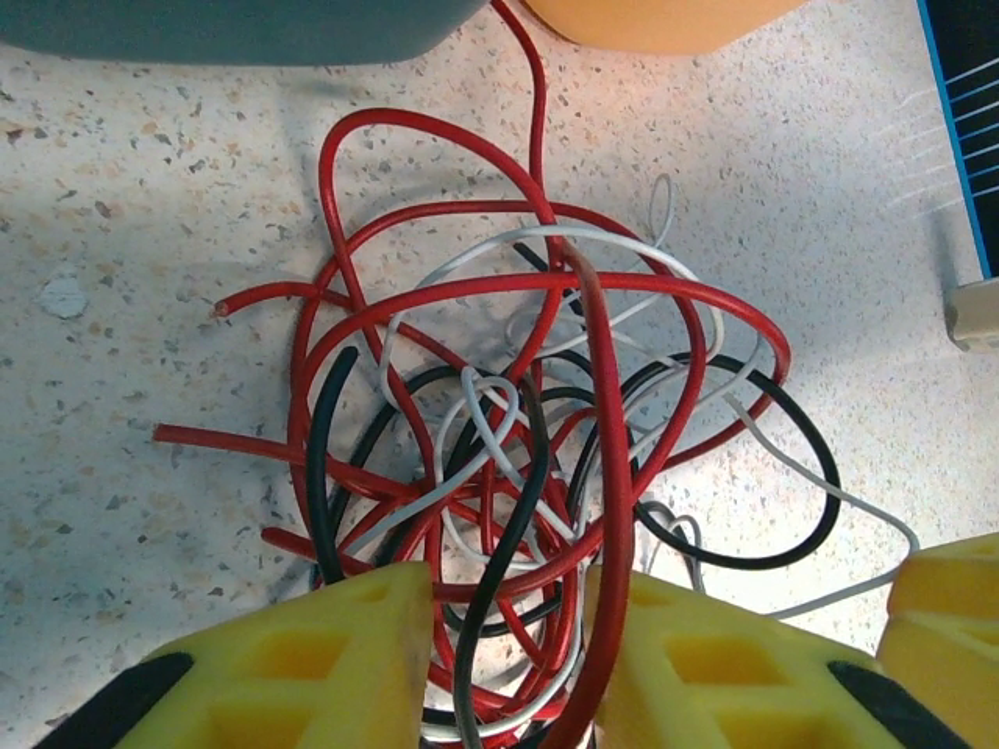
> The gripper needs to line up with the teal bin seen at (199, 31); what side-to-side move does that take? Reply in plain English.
The left/right gap between the gripper fingers and the teal bin seen at (199, 31) measures 60 mm left.
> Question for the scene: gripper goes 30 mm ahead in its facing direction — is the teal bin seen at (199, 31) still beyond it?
Yes.
